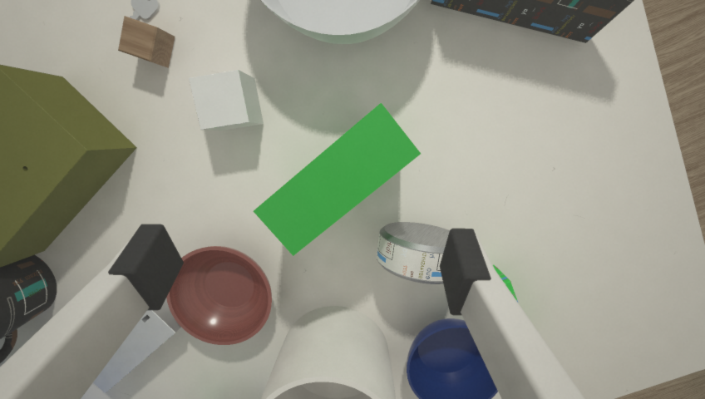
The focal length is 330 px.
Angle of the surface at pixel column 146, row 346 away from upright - 90 degrees
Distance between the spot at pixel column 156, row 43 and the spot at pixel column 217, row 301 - 27.6 centimeters
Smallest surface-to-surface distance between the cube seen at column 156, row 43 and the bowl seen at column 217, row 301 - 18.5 centimeters
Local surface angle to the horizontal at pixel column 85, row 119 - 90 degrees
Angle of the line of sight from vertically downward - 11 degrees
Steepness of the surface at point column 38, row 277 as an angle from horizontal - 86 degrees
